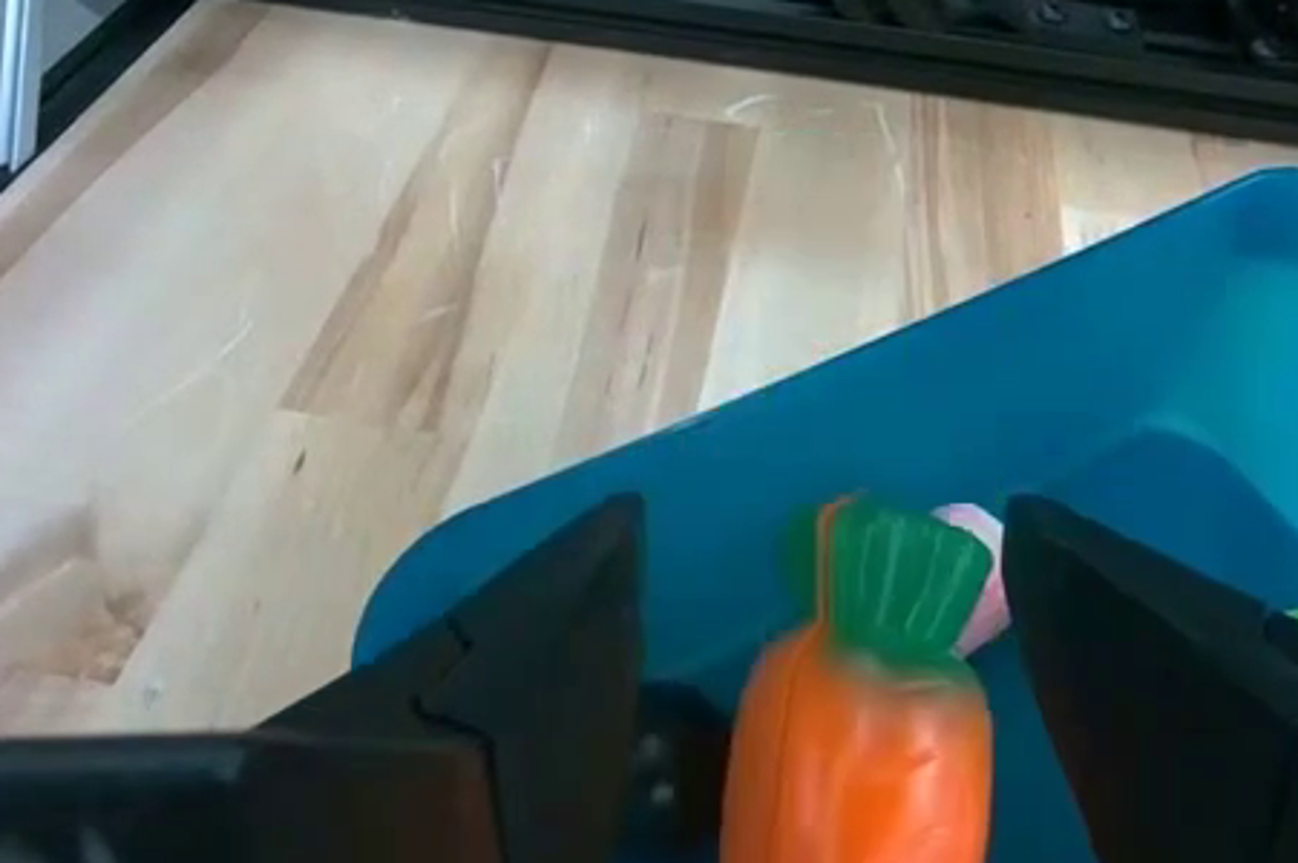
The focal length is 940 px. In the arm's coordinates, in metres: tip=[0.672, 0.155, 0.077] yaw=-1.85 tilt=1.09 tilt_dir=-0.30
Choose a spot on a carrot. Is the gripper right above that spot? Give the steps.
Carrot: pixel (856, 720)
Spot straight below the gripper: (824, 643)
Offset right in the image ≈ 0.003 m
Offset up in the image ≈ -0.011 m
Image right, in the arm's axes = (cos(yaw), sin(yaw)) = (cos(-1.85), sin(-1.85)) = (-0.276, -0.961)
Image up, in the arm's axes = (-sin(yaw), cos(yaw)) = (0.961, -0.276)
Move = offset right × image right + offset up × image up = 0.003 × (-0.276, -0.961) + (-0.011) × (0.961, -0.276) = (-0.011, 0.000) m
New position = tip + move = (0.672, 0.155) + (-0.011, 0.000) = (0.661, 0.155) m
Distance to move = √((-0.011)² + 0.000²) = 0.011 m
Lined up (within 0.02 m)? 0.011 < 0.02, so yes
